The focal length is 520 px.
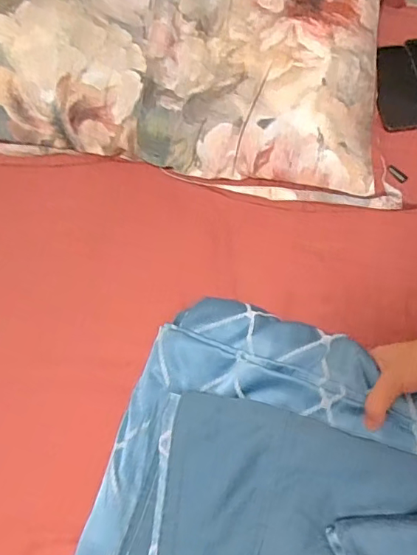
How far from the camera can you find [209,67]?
763 mm

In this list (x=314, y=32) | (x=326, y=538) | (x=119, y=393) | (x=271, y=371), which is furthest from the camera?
(x=314, y=32)

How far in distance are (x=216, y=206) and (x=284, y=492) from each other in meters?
0.399

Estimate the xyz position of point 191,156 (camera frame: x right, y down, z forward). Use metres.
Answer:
(-0.022, -0.172, 0.737)

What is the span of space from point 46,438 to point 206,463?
0.211 metres

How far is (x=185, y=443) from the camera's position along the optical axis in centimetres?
51.7

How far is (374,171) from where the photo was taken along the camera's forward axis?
2.293ft

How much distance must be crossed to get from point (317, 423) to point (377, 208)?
13.34 inches

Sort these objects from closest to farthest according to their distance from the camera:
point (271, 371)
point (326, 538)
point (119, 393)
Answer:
point (326, 538) → point (271, 371) → point (119, 393)

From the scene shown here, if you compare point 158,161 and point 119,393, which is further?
point 158,161

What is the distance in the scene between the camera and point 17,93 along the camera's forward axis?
737 millimetres

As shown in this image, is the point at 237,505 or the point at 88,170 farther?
the point at 88,170

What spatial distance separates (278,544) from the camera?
46.1 cm

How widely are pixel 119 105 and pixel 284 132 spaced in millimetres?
238

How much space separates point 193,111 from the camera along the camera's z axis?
72.5cm

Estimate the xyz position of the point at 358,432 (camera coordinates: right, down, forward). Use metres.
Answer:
(0.147, 0.151, 0.496)

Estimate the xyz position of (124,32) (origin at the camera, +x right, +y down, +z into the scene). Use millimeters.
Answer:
(-124, -369, 786)

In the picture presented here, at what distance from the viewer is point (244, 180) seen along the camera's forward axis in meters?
0.739

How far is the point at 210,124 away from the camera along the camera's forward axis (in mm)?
722

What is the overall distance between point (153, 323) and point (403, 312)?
0.320 metres

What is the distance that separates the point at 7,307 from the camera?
66.5cm

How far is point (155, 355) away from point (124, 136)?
13.34 inches
